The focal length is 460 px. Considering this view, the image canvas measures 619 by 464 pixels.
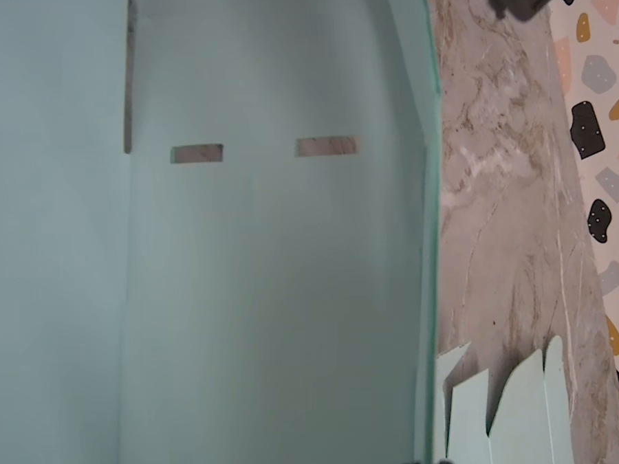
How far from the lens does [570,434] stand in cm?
38.7

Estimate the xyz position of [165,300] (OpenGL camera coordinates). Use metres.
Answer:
(-0.039, -0.019, -0.152)

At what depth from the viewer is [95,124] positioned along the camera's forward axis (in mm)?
169

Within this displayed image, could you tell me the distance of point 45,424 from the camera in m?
0.15

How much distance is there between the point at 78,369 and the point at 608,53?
49.6 cm

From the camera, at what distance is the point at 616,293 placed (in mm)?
481

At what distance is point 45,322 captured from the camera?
0.15 metres

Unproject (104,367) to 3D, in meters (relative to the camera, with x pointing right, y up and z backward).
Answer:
(-0.057, -0.037, -0.157)

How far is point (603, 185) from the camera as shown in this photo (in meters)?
0.46

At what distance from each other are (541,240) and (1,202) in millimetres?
360

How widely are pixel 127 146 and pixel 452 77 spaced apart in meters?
0.22

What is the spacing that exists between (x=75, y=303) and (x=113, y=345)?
0.052 ft

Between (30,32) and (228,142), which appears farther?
(30,32)

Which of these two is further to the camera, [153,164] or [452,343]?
[452,343]

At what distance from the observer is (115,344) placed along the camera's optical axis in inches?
6.29

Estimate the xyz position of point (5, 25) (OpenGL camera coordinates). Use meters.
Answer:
(-0.088, 0.059, -0.168)

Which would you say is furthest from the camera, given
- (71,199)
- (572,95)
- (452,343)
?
(572,95)

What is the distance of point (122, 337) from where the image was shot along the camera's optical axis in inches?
6.30

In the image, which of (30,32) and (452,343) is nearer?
(30,32)

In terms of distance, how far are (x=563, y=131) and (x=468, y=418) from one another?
0.956ft

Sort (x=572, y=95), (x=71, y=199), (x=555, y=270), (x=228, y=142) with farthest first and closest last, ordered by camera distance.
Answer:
(x=572, y=95), (x=555, y=270), (x=71, y=199), (x=228, y=142)

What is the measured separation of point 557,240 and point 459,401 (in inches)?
8.03

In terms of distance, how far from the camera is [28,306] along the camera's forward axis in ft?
0.51
